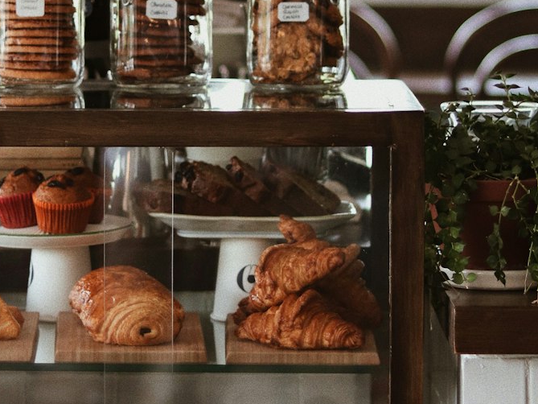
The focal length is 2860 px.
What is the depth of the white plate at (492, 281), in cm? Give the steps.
Edge pixels: (446, 279), (533, 281)
Real size: about 8.5 cm
Apparent size = sqrt((533 - 446)^2 + (281 - 279)^2) = 87 px
Distance from the camera = focal length * real size / apparent size = 2860 * 8.5 / 87 = 279.4 cm
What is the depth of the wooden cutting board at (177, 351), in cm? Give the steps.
Edge pixels: (55, 337), (204, 338)
Real size: about 14.5 cm
Apparent size = sqrt((204 - 55)^2 + (338 - 337)^2) = 149 px
Distance from the camera = focal length * real size / apparent size = 2860 * 14.5 / 149 = 278.3 cm
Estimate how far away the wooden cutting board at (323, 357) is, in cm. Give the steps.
Edge pixels: (224, 340), (376, 345)
Real size: about 14.7 cm
Apparent size = sqrt((376 - 224)^2 + (345 - 340)^2) = 152 px
Distance from the camera = focal length * real size / apparent size = 2860 * 14.7 / 152 = 276.6 cm
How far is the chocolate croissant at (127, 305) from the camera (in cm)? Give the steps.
Edge pixels: (69, 304), (181, 304)
Real size: about 10.8 cm
Apparent size = 181 - 69 = 112 px
Distance from the camera = focal length * real size / apparent size = 2860 * 10.8 / 112 = 275.8 cm
